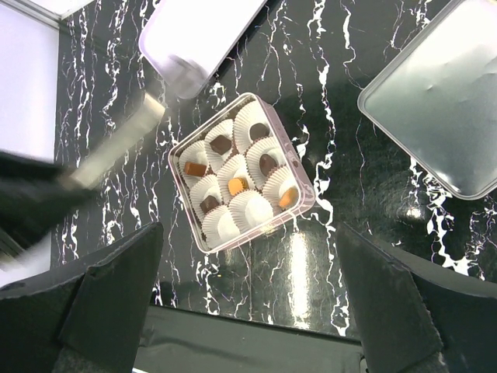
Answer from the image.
**Question:** Suppose the image were accidentally flipped left-to-right. On which side of centre would the lid at pixel [432, 100] then be, right or left?
a: left b: right
**Answer:** a

**Question:** If a scanner swept across the photo starting from its right edge, which would it reach first, the chocolate at pixel [259, 131] or the lid at pixel [432, 100]?
a: the chocolate b: the lid
**Answer:** b

